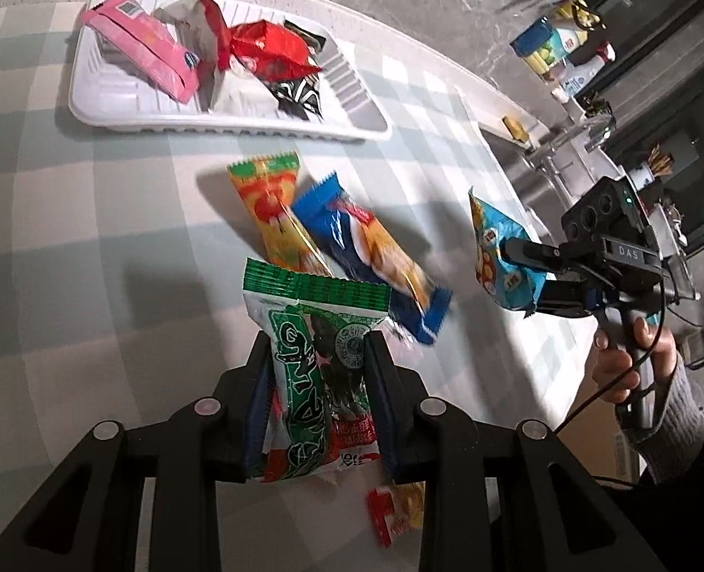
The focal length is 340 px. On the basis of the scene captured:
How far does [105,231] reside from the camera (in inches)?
5.88

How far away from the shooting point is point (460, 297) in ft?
1.06

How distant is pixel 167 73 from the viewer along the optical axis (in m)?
0.19

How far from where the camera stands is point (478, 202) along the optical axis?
219mm

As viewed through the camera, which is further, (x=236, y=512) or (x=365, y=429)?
(x=236, y=512)

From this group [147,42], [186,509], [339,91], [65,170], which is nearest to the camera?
[186,509]

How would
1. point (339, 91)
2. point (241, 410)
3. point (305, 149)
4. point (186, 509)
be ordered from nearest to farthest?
1. point (186, 509)
2. point (241, 410)
3. point (305, 149)
4. point (339, 91)

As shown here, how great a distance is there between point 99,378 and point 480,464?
16.0 centimetres

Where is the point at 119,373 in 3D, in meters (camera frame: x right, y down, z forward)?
(-0.110, 0.045, 0.134)

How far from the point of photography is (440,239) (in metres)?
0.34

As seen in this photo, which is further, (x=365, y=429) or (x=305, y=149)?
(x=305, y=149)

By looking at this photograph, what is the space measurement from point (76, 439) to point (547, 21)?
2.861 feet

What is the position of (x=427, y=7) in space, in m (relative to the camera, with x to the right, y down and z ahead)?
(0.124, -0.403, 0.372)

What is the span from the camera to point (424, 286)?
0.24 meters

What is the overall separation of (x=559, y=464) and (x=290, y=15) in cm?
43.7

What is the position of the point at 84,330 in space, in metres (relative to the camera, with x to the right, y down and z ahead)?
(-0.129, 0.025, 0.129)

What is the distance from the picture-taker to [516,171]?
93.9 centimetres

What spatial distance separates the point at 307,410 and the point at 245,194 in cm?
12.6

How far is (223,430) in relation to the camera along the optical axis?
7.1cm

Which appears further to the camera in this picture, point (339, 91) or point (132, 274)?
point (339, 91)

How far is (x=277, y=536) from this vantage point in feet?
0.49

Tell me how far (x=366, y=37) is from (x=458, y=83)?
0.28 m

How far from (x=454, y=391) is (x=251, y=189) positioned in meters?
0.22
